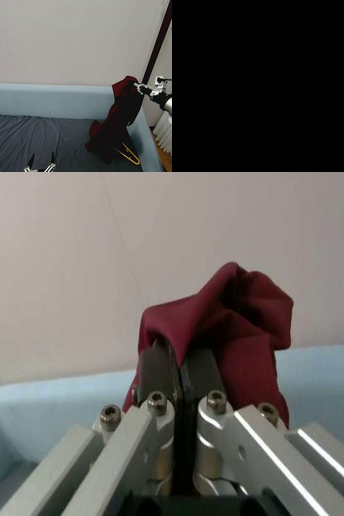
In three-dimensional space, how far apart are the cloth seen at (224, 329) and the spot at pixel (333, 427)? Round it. Around 21 inches
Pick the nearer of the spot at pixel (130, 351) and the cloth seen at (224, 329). The cloth seen at (224, 329)
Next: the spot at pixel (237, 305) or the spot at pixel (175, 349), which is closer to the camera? The spot at pixel (175, 349)
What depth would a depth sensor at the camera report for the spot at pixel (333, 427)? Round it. Around 22 inches
